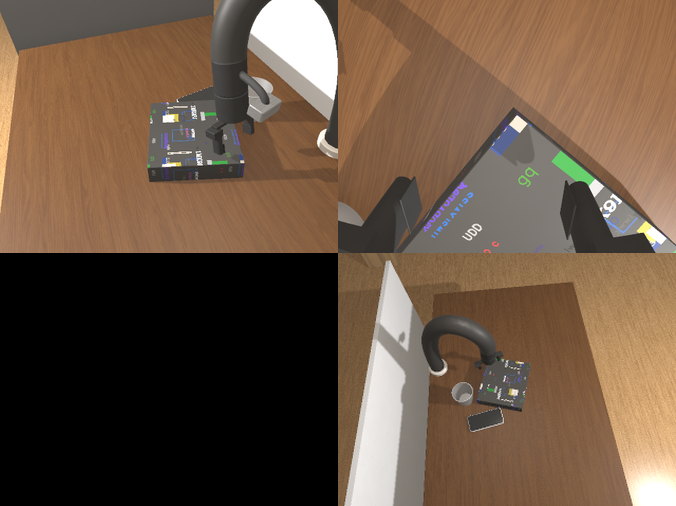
What's the camera depth reading for the box @ <521, 207>?
(A) 14.8 centimeters (B) 21.3 centimeters
A
which is nearer, the surface at <507, 125> or the surface at <545, 109>
(A) the surface at <545, 109> (B) the surface at <507, 125>
B
What's the straight distance from the surface at <545, 109> over to the box @ <521, 207>?
(A) 8.0 centimeters (B) 4.6 centimeters
A
